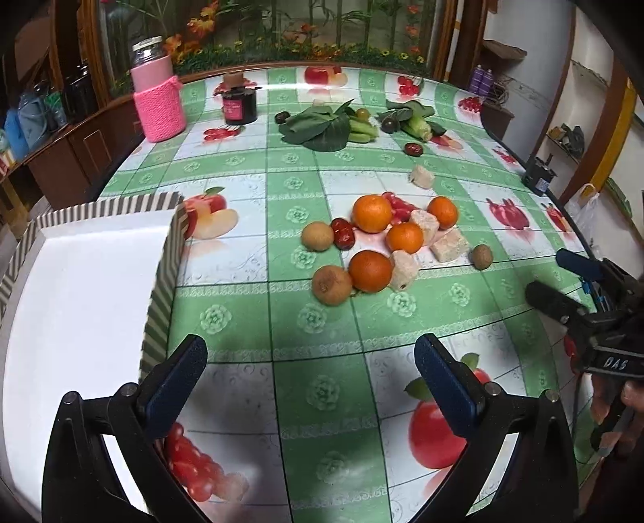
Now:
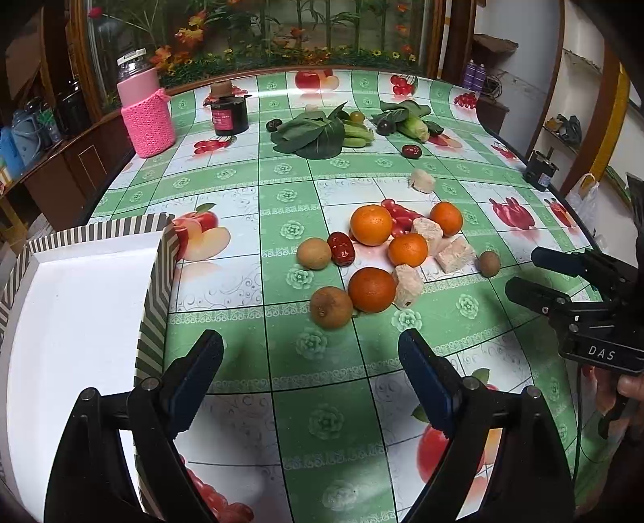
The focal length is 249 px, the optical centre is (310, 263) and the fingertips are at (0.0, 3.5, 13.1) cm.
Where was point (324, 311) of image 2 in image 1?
[325, 286]
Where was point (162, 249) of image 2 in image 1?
[173, 226]
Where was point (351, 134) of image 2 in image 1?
[356, 130]
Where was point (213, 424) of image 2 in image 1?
[214, 392]
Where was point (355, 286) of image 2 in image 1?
[354, 267]
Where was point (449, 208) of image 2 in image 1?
[446, 202]
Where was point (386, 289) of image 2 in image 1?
[383, 271]
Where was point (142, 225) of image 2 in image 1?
[154, 203]
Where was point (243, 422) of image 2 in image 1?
[244, 391]
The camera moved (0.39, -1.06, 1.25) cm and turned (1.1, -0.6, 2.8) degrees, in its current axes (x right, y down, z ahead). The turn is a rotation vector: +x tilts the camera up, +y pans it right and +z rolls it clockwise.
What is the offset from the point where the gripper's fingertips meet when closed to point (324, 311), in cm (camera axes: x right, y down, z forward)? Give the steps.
Same point in image 1: (325, 286)
Lens distortion: small
With the camera's turn undone = (325, 286) rotated by (-1.1, 0.6, -2.8) degrees = (329, 290)
Parallax in y = 290 - 311 = -21 px
Pixels from centre = 290 - 263 = 27 px
Depth = (focal length * move down - pixels from centre * move ahead) / parallax = (249 * (-1.06) - 27 * 1.25) / (-21) = (-263.94 - 33.75) / (-21) = -297.69 / (-21) = 14.2 cm
Right of the camera = (x - centre x) * depth / focal length = (324 - 310) * 14.2 / 249 = 0.8 cm
Down from the camera = (y - centre y) * depth / focal length = (311 - 263) * 14.2 / 249 = 2.7 cm
From the fingertips = (right, down, depth) - fingertips = (0.8, 2.7, 14.2) - (0.0, 3.5, 13.1) = (0.8, -0.8, 1.1) cm
Between the fingers? maybe
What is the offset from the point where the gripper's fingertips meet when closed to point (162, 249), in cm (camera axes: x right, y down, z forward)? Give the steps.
Same point in image 1: (173, 226)
Lens distortion: too large to triangulate
Estimated depth ≈ 15.6 cm
Right of the camera ≈ -10.7 cm
Down from the camera ≈ -1.0 cm
From the fingertips = (right, down, depth) - fingertips = (-10.7, -1.0, 15.6) - (0.0, 3.5, 13.1) = (-10.7, -4.5, 2.5) cm
Between the fingers? no
